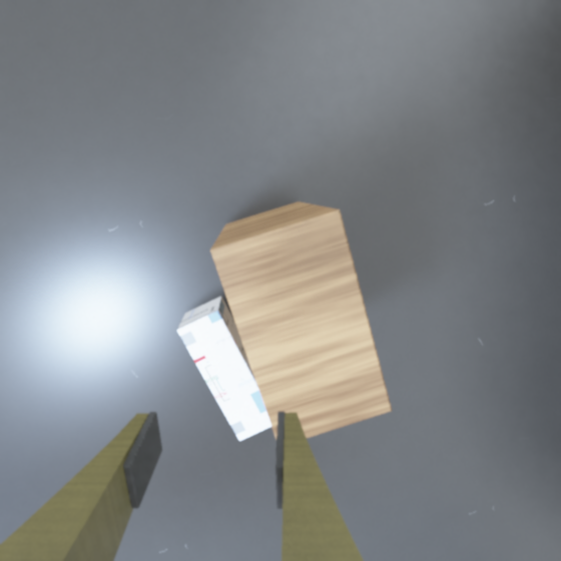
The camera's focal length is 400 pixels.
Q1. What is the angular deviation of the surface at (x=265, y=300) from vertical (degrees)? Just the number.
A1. 90

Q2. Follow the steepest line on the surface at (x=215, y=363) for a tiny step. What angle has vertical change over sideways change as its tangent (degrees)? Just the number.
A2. 0

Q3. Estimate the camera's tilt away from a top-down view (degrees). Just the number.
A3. 13

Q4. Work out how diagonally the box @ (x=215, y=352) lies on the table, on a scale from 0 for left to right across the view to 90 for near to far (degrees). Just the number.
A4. 65

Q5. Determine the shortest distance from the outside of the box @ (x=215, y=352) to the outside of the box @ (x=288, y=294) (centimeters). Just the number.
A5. 1.6

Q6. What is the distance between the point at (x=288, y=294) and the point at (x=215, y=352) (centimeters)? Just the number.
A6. 14.1

